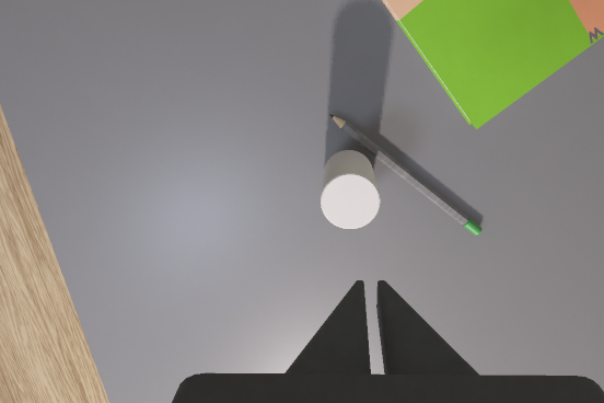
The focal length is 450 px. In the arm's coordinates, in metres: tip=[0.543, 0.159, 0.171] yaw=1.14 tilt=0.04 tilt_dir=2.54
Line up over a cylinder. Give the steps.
Cylinder: at (349, 191)
Going straight down, the gripper lands at: (358, 200)
Gap right in the picture ≈ -0.006 m
Gap up in the picture ≈ 0.006 m
Picture right, in the arm's axes = (cos(yaw), sin(yaw)) = (cos(1.14), sin(1.14)) = (0.418, 0.909)
Picture up, in the arm's axes = (-sin(yaw), cos(yaw)) = (-0.909, 0.418)
Move = gap right × picture right + gap up × picture up = -0.006 × (0.418, 0.909) + 0.006 × (-0.909, 0.418) = (-0.008, -0.003) m
New position = tip + move = (0.543, 0.159) + (-0.008, -0.003) = (0.535, 0.156) m
Length of the move = √((-0.008)² + (-0.003)²) = 0.009 m
Lined up before the move (within 0.02 m)? 0.009 < 0.02, so yes
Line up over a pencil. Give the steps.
Pencil: at (407, 175)
Going straight down, the gripper lands at: (358, 200)
Gap right in the picture ≈ 0.037 m
Gap up in the picture ≈ -0.001 m
Picture right, in the arm's axes = (cos(yaw), sin(yaw)) = (cos(1.14), sin(1.14)) = (0.418, 0.909)
Picture up, in the arm's axes = (-sin(yaw), cos(yaw)) = (-0.909, 0.418)
Move = gap right × picture right + gap up × picture up = 0.037 × (0.418, 0.909) + (-0.001) × (-0.909, 0.418) = (0.016, 0.033) m
New position = tip + move = (0.543, 0.159) + (0.016, 0.033) = (0.559, 0.192) m
Length of the move = √(0.016² + 0.033²) = 0.037 m
Lined up before the move (within 0.02 m)? 0.037 ≥ 0.02, so no
